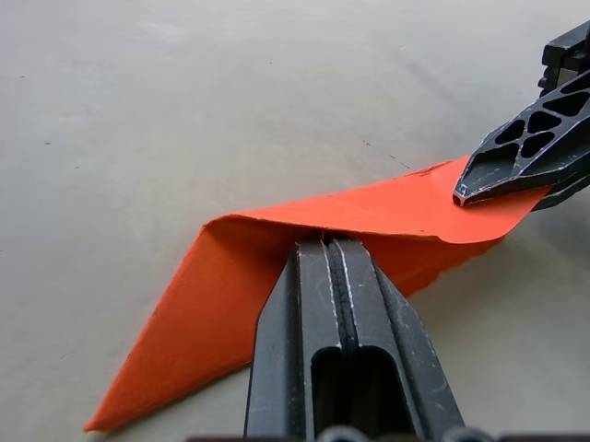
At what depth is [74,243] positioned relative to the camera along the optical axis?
89mm

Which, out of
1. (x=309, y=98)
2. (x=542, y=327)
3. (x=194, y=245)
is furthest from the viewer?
(x=309, y=98)

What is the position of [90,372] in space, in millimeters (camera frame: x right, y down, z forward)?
(-41, 32, 73)

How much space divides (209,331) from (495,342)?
0.084 m

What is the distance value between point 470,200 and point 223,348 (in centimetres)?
9.3

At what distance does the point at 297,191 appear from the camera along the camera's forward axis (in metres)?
0.119

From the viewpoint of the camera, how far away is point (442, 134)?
157 mm

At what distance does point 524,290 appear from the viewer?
0.399 ft

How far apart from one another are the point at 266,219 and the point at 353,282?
2.9 centimetres

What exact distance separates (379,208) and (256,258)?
0.152 feet

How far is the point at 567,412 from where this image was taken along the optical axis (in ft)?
0.330

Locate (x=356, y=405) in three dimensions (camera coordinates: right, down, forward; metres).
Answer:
(0.011, 0.032, 0.062)

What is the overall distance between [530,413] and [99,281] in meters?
0.118

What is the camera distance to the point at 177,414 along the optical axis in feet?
0.242

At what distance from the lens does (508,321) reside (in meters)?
0.112

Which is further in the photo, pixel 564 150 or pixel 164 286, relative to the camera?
pixel 564 150

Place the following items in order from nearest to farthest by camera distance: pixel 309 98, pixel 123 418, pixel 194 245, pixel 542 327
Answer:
pixel 123 418 → pixel 194 245 → pixel 542 327 → pixel 309 98

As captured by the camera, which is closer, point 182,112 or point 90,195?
point 90,195

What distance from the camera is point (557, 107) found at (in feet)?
0.389

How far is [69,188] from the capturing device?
3.82 inches

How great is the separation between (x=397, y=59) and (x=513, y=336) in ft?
0.442

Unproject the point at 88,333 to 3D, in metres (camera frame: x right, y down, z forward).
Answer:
(-0.044, 0.025, 0.077)

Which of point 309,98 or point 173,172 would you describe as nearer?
point 173,172
